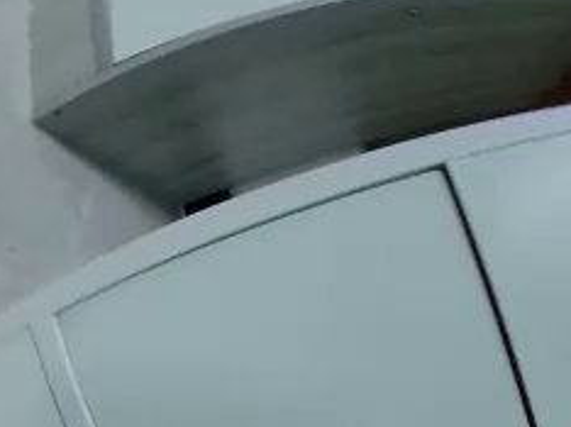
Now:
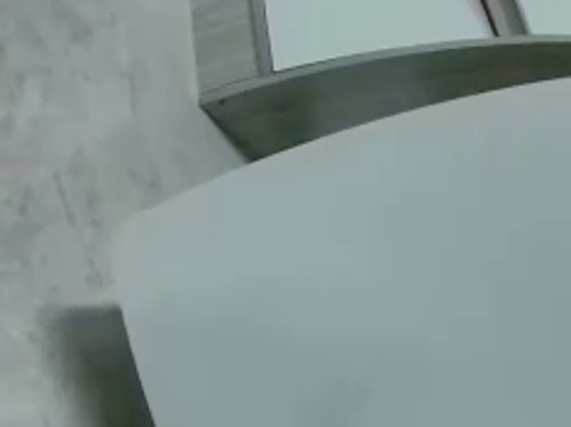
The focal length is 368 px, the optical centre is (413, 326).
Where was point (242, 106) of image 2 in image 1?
[89, 114]
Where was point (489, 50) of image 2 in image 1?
out of view
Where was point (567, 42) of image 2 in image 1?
out of view
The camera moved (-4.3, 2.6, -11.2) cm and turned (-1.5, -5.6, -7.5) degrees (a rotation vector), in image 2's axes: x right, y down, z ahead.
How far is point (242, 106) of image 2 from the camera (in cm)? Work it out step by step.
Match in image 1: (89, 114)
Lens distortion: too large to triangulate
Depth ~ 38.1 cm
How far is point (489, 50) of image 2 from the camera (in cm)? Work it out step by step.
Match in image 1: out of view, so can't triangulate
Depth ~ 37.9 cm
